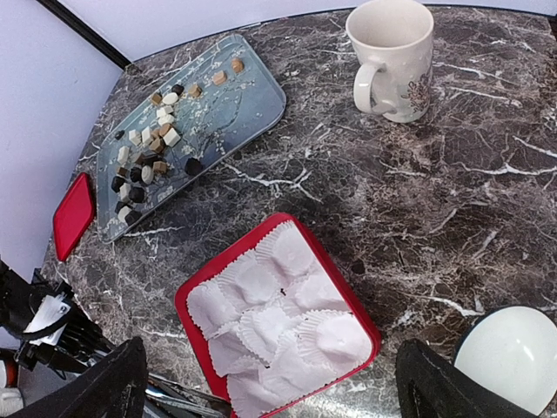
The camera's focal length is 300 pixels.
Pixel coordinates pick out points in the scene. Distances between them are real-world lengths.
the spot at [275, 227] to the spot at [480, 222] dist: 235 mm
the chocolate located at [147, 176] z-depth: 514 mm
distance from camera to the box located at [187, 300]: 361 mm
camera depth of the spot at [321, 178]: 378 mm
proximity winner the spot at [196, 179] vs the spot at [480, 222]: the spot at [480, 222]
